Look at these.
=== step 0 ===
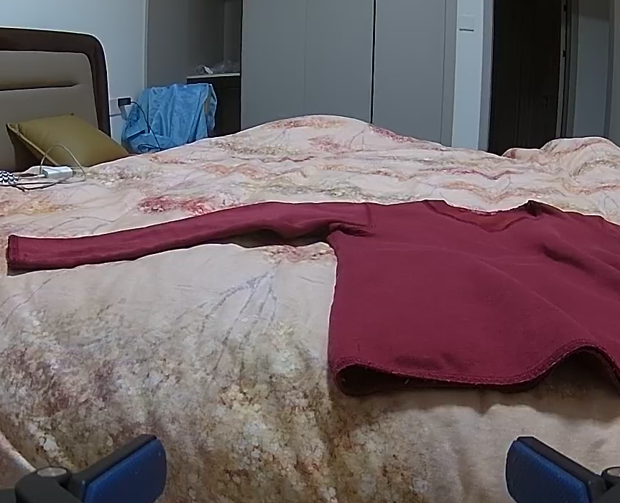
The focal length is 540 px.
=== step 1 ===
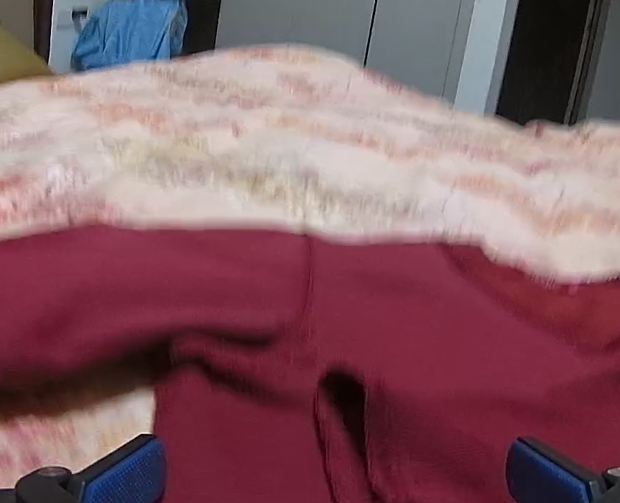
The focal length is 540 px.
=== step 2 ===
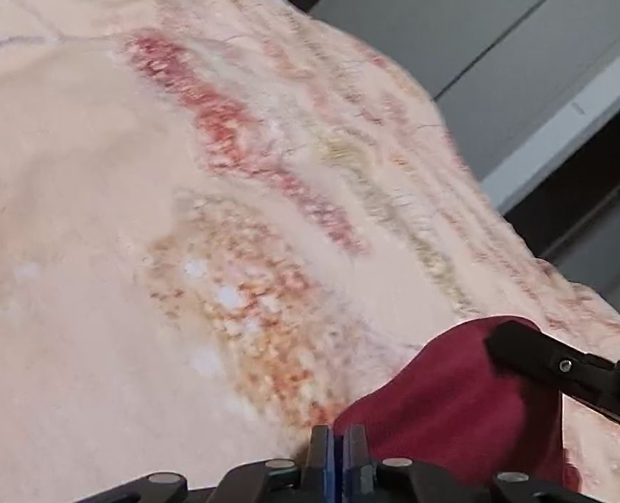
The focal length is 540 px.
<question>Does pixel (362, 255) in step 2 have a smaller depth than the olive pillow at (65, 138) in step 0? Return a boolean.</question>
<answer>True</answer>
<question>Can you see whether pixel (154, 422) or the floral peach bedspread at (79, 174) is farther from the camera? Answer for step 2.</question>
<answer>floral peach bedspread at (79, 174)</answer>
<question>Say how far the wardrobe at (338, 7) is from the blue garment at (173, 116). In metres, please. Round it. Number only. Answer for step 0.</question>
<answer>1.2</answer>
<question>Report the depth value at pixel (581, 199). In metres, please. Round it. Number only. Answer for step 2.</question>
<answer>4.0</answer>
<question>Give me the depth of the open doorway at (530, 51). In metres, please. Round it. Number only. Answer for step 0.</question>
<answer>4.2</answer>
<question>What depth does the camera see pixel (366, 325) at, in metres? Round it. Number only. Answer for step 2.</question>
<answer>0.3</answer>
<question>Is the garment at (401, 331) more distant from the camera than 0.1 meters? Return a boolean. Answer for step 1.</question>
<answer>True</answer>
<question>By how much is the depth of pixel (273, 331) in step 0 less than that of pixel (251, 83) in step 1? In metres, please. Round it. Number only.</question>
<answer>0.8</answer>
